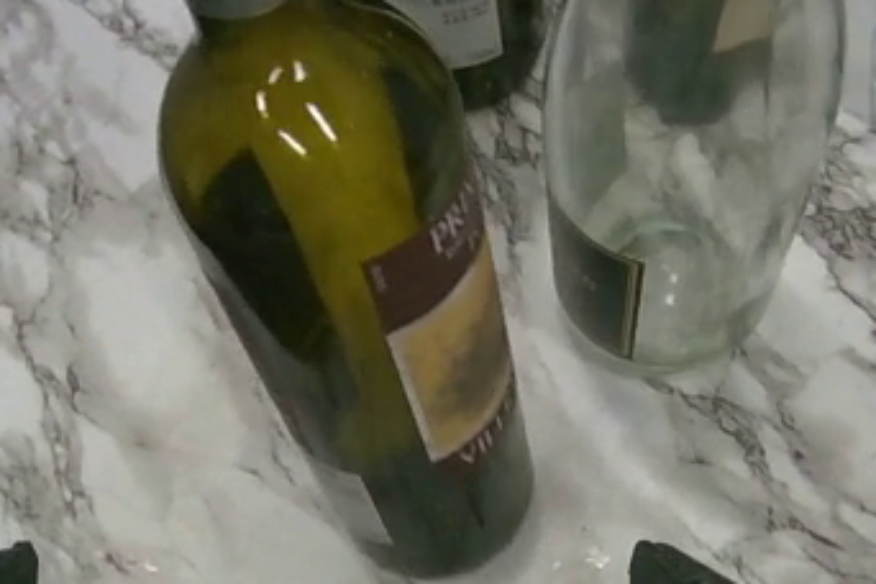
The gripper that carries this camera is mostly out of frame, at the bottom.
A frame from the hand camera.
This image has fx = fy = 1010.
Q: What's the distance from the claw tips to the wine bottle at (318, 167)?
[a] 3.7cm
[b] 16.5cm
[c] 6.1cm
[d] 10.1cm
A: d
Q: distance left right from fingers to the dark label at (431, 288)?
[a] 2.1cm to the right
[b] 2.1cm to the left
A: a
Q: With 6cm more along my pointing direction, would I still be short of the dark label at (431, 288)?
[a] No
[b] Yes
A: b
